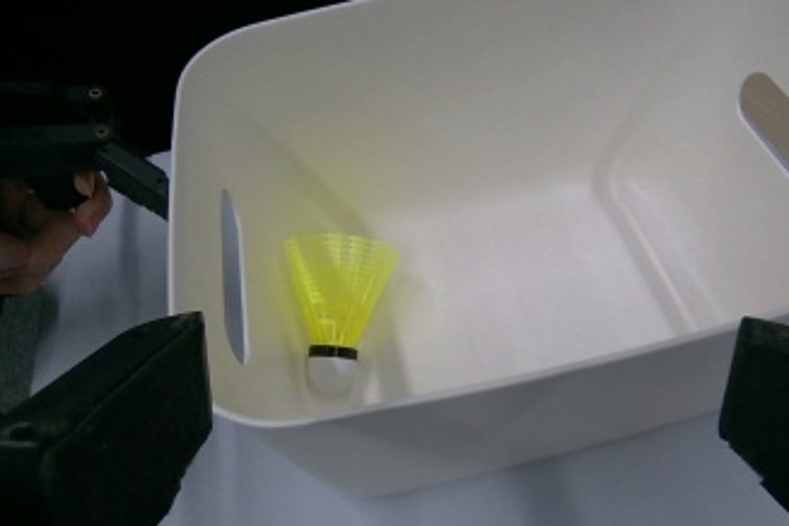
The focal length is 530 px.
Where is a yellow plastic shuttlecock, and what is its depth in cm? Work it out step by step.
Position in the image: (339, 264)
Endpoints: (341, 235), (341, 392)
Apparent size = 392 - 235 = 157 px
Physical size ≈ 8.1 cm
Depth = focal length · physical size / apparent size = 530 · 8.1 / 157 = 27.3 cm
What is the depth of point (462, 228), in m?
0.337
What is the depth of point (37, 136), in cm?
21.5
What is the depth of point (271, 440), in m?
0.141
